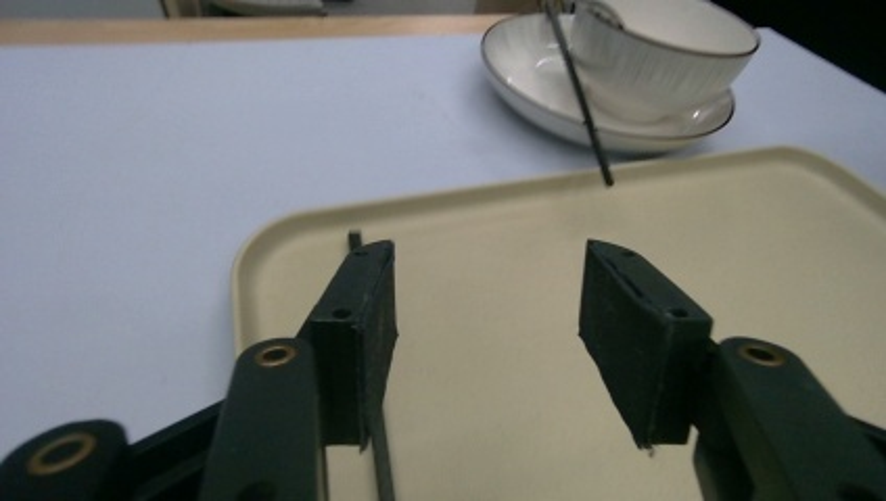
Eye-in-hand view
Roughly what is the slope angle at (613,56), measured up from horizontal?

81 degrees

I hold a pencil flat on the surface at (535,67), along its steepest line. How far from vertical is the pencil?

81 degrees

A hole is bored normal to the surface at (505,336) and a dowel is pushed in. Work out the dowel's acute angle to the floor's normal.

1 degree

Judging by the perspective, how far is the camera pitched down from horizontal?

47 degrees

